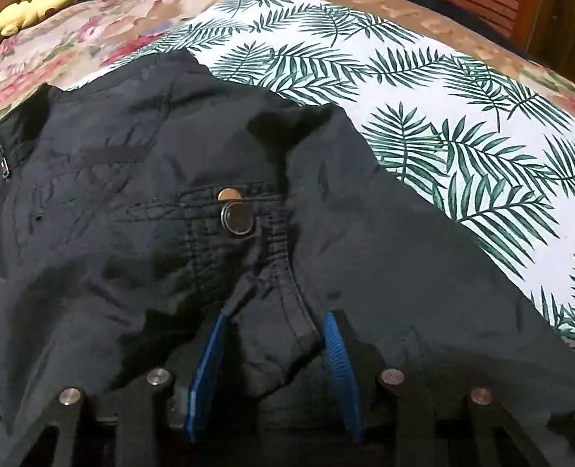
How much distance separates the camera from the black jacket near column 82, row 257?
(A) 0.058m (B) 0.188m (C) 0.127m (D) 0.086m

C

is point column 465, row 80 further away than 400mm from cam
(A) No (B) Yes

A

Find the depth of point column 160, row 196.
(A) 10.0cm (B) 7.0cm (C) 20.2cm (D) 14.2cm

D

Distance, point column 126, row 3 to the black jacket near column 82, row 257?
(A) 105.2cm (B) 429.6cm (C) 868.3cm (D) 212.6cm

A

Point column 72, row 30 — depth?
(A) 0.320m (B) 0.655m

B

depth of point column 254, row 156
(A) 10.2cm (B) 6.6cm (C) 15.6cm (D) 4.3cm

C

